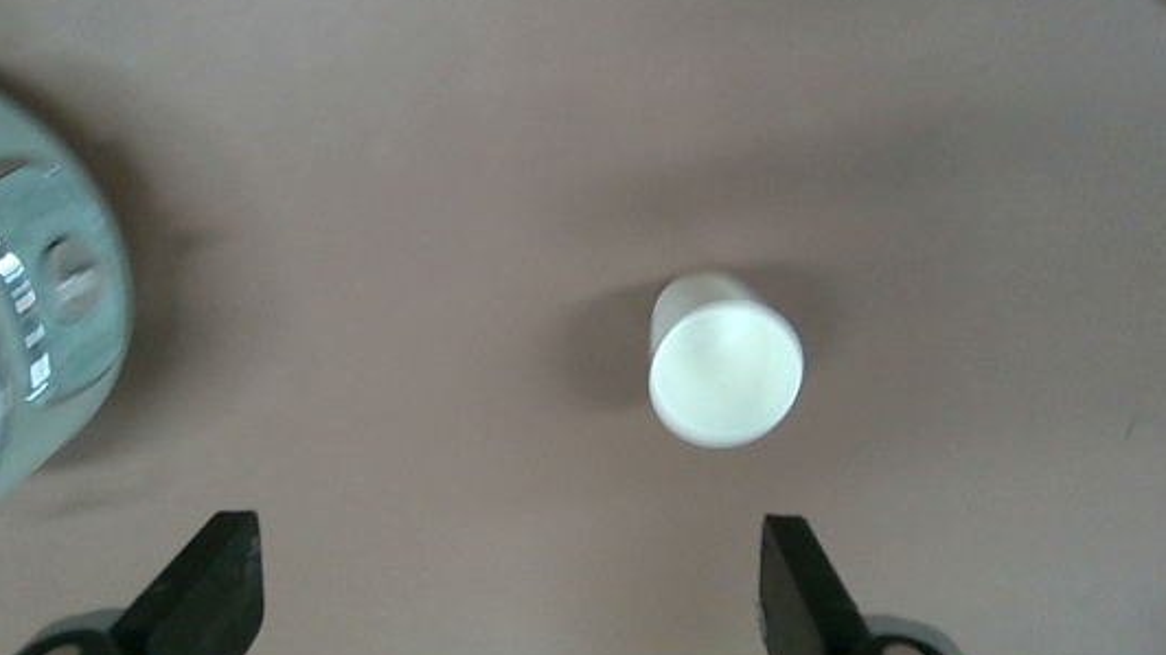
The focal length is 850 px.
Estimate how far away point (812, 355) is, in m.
0.52
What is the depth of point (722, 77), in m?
0.47
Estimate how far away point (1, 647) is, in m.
0.58
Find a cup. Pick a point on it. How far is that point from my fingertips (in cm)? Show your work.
Where the fingertips would meet: at (510, 560), depth ≈ 16.4 cm
Cup: at (724, 355), depth ≈ 43.1 cm
Ahead = object depth − fingertip depth = 43.1 − 16.4 = 26.7 cm
Right of the fingertips ≈ 9.2 cm
Down from the fingertips ≈ -0.3 cm
Distance = √(ahead² + right² + down²) = √(26.7² + 9.2² + (-0.3)²) = 28.2 cm
